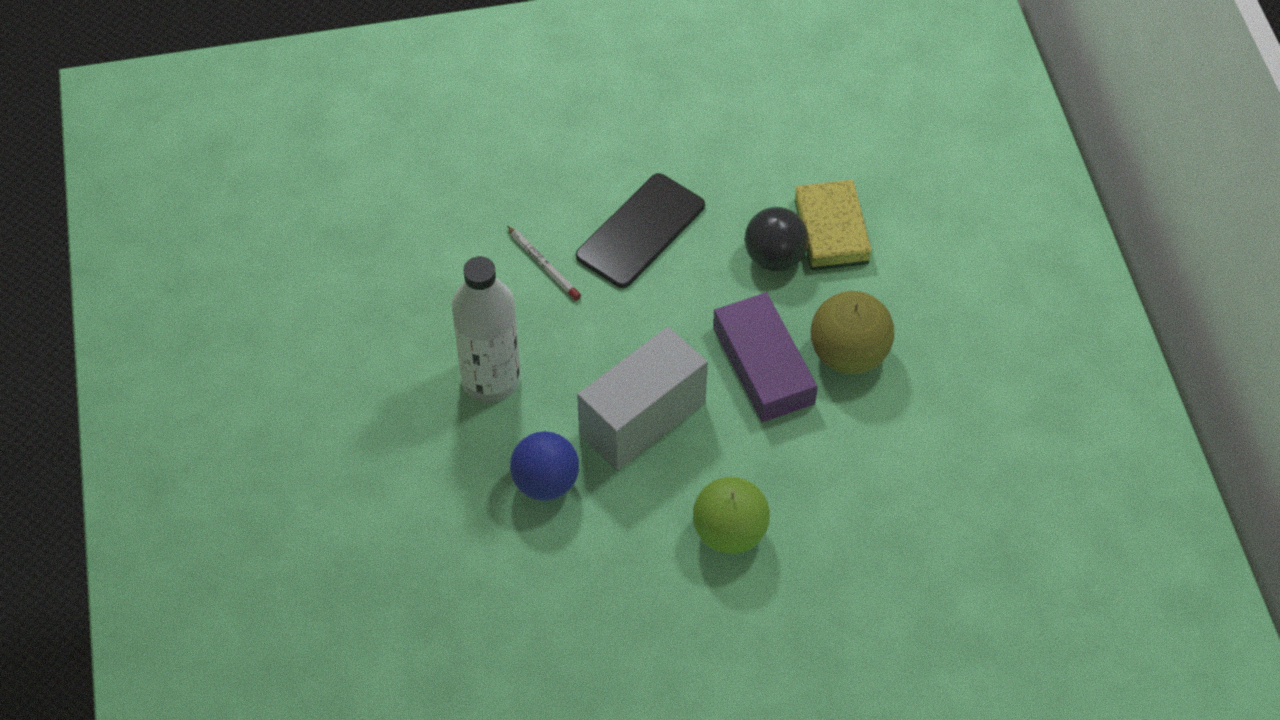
What's the z-distance of the pencil at x=545, y=264 from the camera?
=> 7.0 feet
What's the distance from my viewpoint to the phone at x=640, y=230?
=> 7.1 feet
Compute the norm of the vector from pixel x=1090, y=248 to the phone at x=640, y=230.
=> 1.6 feet
How far off is the box at x=642, y=398 from whoever took this picture?
=> 6.4 feet
